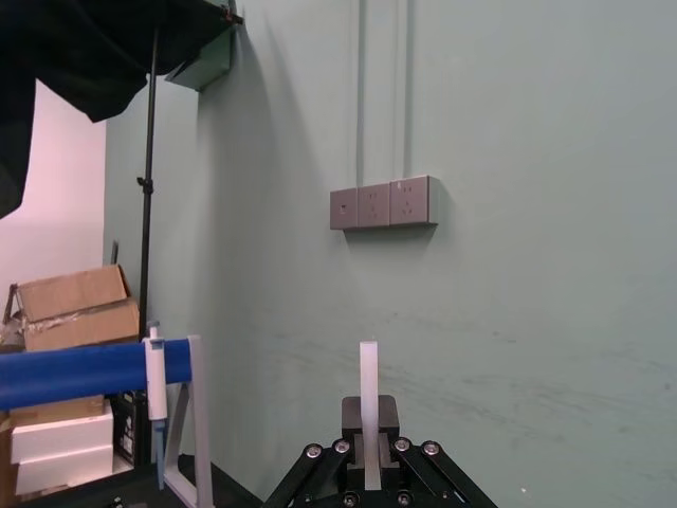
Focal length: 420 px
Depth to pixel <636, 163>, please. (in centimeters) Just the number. 55.8
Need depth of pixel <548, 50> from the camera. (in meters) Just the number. 0.643
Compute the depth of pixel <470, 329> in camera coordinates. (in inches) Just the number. 28.7
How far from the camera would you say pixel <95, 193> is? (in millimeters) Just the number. 2366
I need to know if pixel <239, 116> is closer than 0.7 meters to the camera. No.
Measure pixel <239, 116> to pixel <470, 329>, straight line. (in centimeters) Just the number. 99.1
